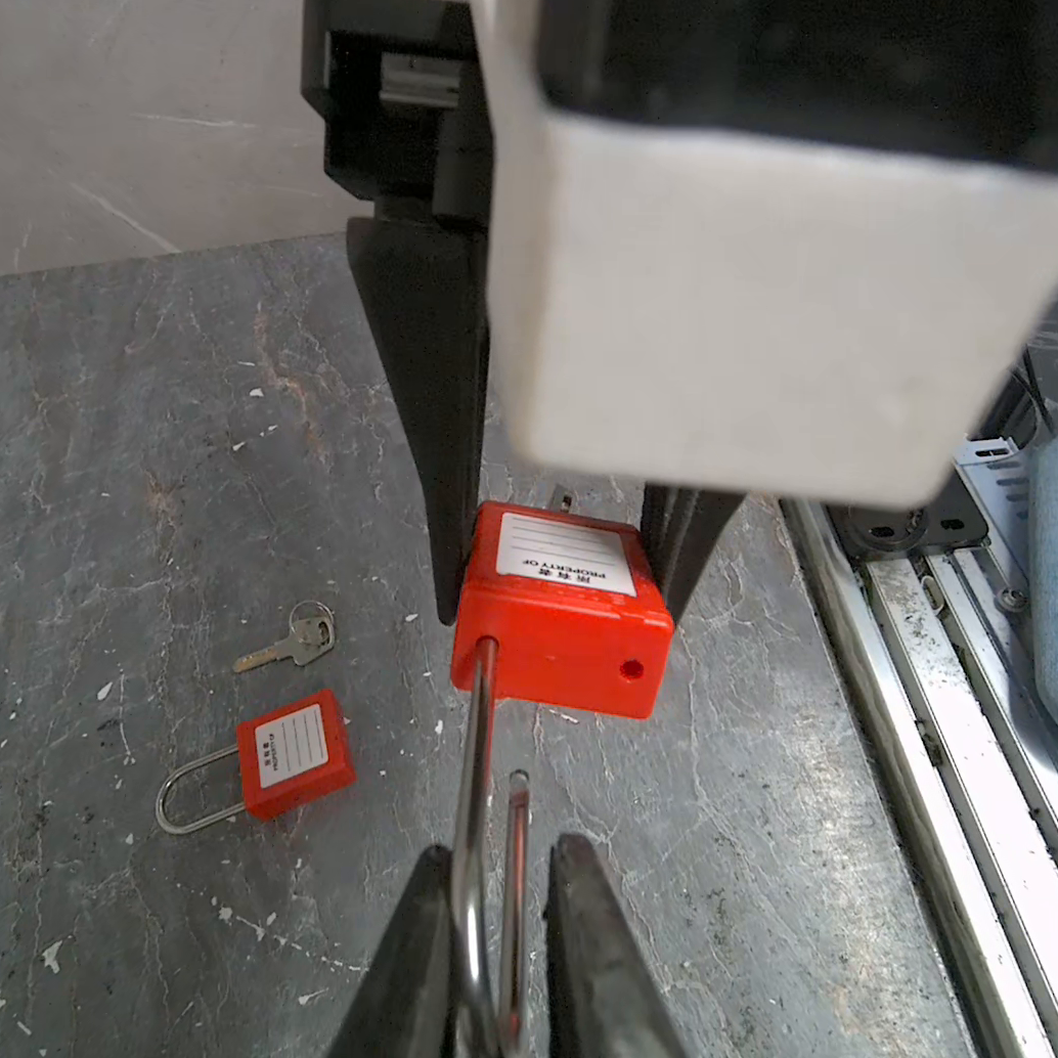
Input: How wide is the red padlock located at x=562, y=597 where the fingers would close on it (cm)? Number only.
Output: 3.8
Input: Straight-line distance, the red padlock located at x=562, y=597 to the silver key located at x=310, y=630 (cm)? Number only.
Output: 26.7
Input: Let me know the depth of the red padlock located at x=562, y=597. [cm] Number only.
Output: 12.3
Input: Give me the depth of the silver key located at x=310, y=630. [cm] Number only.
Output: 36.1
